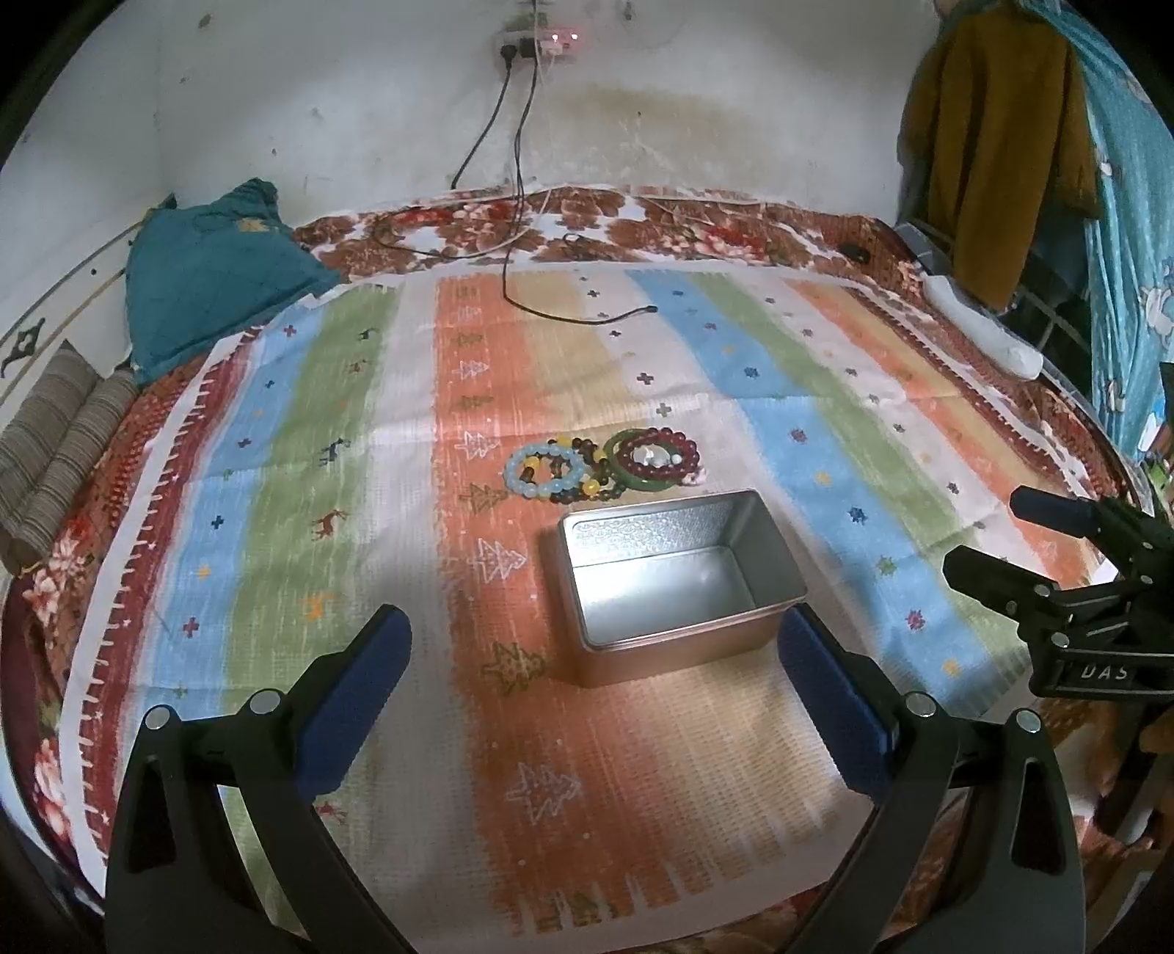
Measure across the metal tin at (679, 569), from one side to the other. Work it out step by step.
Real size: about 11.0 cm
Opposite edges: (667, 501), (696, 664)
Size in pixels = sqrt((696 - 667)^2 + (664 - 501)^2) = 166 px
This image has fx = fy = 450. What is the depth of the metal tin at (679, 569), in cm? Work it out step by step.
Depth = focal length * real size / size in pixels = 450 * 11.0 / 166 = 29.8 cm
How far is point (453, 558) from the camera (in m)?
0.318
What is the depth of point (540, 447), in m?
0.414
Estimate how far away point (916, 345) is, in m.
0.706
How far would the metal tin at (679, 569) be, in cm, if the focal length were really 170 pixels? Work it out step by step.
Depth = focal length * real size / size in pixels = 170 * 11.0 / 166 = 11.3 cm
